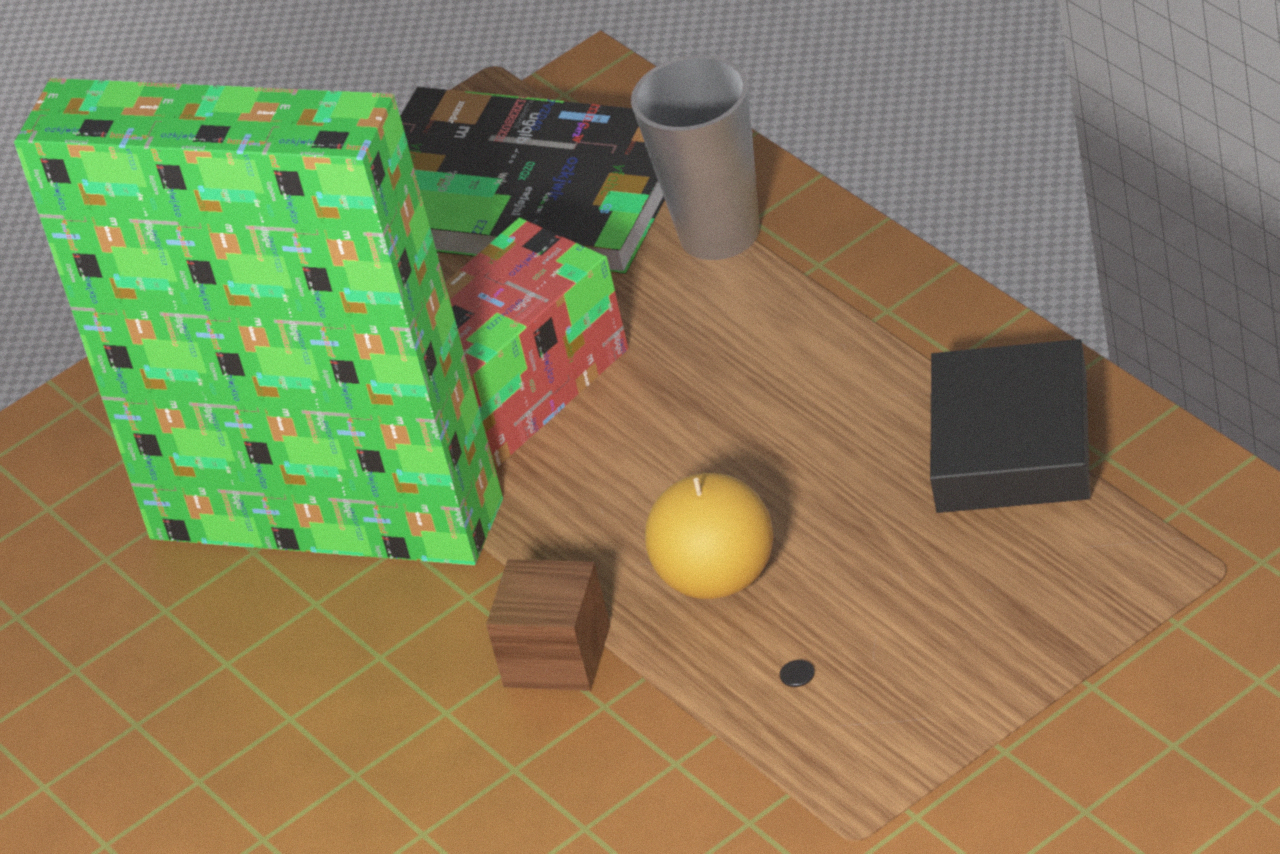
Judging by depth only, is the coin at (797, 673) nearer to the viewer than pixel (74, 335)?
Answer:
Yes
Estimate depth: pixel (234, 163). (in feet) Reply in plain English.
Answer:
The depth is 7.7 feet.
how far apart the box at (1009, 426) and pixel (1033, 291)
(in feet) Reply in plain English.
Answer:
About 4.8 feet.
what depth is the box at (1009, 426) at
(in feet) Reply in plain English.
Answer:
Estimated at 8.2 feet.
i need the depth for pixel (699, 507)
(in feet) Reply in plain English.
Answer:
8.0 feet.
